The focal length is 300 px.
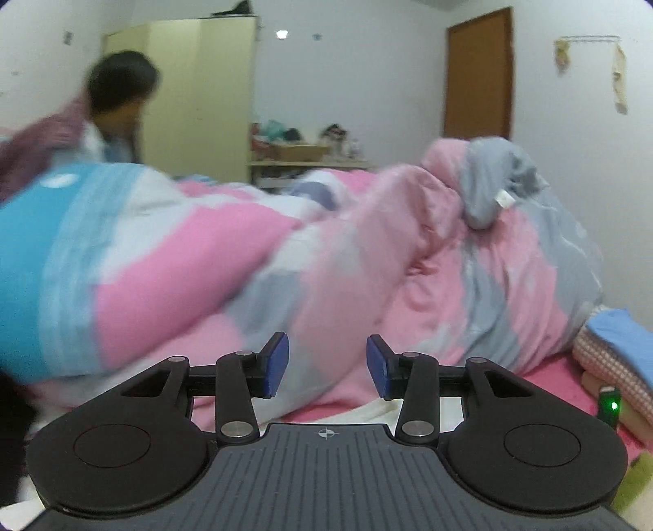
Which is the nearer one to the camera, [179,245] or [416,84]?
[179,245]

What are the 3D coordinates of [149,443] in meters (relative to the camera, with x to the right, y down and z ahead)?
(-0.039, 0.039, 0.051)

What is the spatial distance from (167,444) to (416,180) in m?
0.495

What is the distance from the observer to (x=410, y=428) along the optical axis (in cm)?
6.3

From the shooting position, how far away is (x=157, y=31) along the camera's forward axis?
3.868 ft

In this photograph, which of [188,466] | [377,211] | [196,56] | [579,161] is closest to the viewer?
[188,466]

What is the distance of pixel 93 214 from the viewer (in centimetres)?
31.4

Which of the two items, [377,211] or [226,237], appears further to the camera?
[377,211]

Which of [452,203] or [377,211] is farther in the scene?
[452,203]

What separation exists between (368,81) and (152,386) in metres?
2.415

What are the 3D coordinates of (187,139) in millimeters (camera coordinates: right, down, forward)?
(-845, -772, 1588)

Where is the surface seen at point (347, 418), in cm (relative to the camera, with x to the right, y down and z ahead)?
(2.6, 19.6, 36.6)

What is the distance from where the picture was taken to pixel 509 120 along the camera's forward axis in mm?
1563

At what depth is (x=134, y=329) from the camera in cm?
29.9

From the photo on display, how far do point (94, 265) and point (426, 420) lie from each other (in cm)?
37.4

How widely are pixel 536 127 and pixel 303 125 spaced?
62.43 inches

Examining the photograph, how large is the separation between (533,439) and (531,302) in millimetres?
487

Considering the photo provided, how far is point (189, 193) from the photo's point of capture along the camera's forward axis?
1.290 feet

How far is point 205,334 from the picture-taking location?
1.111 ft

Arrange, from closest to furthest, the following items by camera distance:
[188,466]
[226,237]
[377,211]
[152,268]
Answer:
[188,466], [152,268], [226,237], [377,211]

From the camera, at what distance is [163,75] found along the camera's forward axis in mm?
1332

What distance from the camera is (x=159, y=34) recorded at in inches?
47.02

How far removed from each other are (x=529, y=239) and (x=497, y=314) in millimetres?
170
